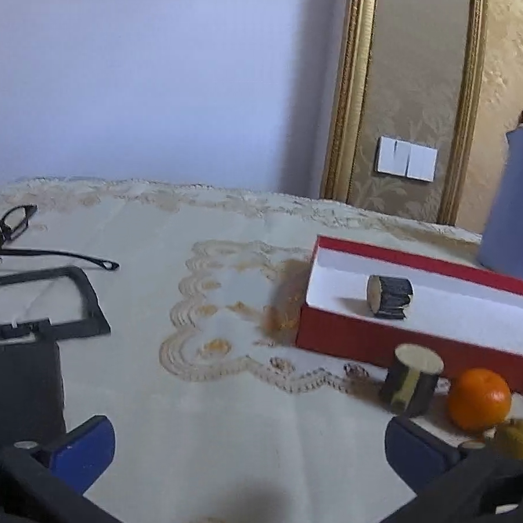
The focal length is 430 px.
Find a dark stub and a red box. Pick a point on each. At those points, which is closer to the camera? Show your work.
Dark stub: pixel (389, 297), depth: about 35.4 cm
Red box: pixel (467, 349), depth: about 27.5 cm
Depths: 27.5 < 35.4
Closer to the camera: red box
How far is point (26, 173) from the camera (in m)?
0.92
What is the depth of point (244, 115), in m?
0.97
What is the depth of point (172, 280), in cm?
38.8
